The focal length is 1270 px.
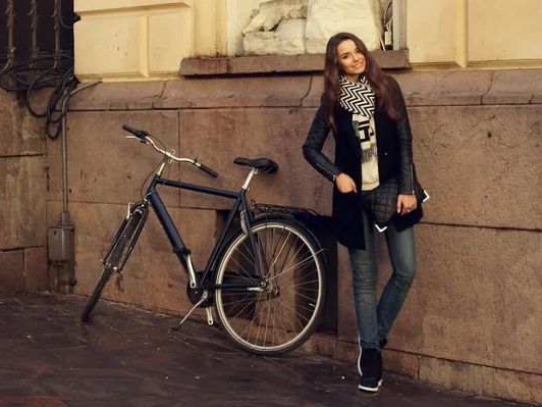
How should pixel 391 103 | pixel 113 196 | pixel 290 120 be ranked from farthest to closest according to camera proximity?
1. pixel 113 196
2. pixel 290 120
3. pixel 391 103

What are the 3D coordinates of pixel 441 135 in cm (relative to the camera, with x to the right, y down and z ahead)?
(92, -37, 681)

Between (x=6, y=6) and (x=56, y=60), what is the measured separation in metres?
1.03

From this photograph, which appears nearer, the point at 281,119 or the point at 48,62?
the point at 281,119

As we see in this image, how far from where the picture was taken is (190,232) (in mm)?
8395

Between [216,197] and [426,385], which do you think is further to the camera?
[216,197]

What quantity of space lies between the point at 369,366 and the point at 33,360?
1918 mm

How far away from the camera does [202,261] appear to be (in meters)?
8.31

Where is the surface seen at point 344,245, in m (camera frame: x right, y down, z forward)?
(0.39, 0.22, 6.60)

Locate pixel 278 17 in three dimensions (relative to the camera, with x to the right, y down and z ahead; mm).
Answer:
(50, -1210, 8258)

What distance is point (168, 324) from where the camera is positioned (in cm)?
828

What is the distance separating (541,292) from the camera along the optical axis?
6.44m

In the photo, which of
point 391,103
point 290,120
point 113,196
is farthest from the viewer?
point 113,196

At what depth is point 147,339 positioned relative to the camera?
25.6 ft

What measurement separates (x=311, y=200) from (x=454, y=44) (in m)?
1.33

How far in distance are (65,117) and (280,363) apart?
2947 mm

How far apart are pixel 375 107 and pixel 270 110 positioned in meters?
1.36

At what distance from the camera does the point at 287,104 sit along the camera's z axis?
762 cm

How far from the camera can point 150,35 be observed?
28.5 feet

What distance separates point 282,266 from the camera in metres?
7.62

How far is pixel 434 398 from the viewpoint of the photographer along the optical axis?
6635 mm

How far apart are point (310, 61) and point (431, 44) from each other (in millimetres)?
917

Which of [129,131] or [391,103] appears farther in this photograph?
[129,131]
